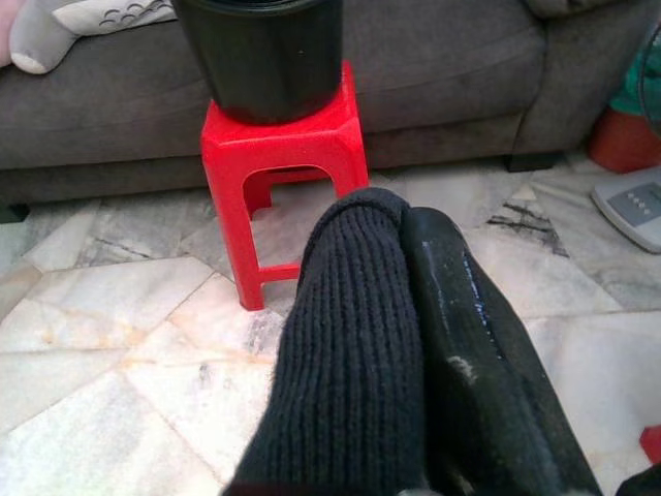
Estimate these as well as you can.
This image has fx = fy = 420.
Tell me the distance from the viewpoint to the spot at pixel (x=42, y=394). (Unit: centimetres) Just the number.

87.3

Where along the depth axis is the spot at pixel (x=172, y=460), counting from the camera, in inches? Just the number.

30.6

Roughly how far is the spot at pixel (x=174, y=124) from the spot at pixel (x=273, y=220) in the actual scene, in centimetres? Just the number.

35.1

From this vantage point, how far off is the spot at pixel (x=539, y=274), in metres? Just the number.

0.975

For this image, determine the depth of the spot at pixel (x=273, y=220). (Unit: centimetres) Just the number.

114.4

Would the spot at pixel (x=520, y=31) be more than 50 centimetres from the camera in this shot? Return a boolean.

True

